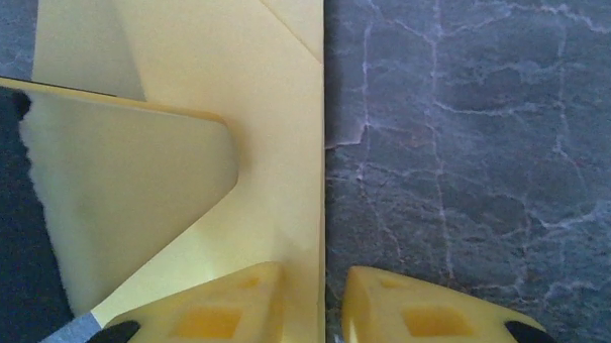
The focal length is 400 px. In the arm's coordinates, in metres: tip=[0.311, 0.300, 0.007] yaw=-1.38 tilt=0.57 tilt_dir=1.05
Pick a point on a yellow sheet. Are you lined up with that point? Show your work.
Yellow sheet: at (207, 36)
Where the gripper would land: (321, 280)
Error right in the image ~ -0.027 m
Error up in the image ~ 0.058 m
Image right, in the arm's axes = (cos(yaw), sin(yaw)) = (cos(-1.38), sin(-1.38)) = (0.190, -0.982)
Image up, in the arm's axes = (-sin(yaw), cos(yaw)) = (0.982, 0.190)
Move = error right * image right + error up * image up = -0.027 * (0.190, -0.982) + 0.058 * (0.982, 0.190) = (0.052, 0.038) m
Target = tip + move = (0.311, 0.300) + (0.052, 0.038) = (0.363, 0.338) m
Length of the move = sqrt(0.052**2 + 0.038**2) = 0.064 m
Lined up (within 0.02 m)? 0.064 >= 0.02, so no
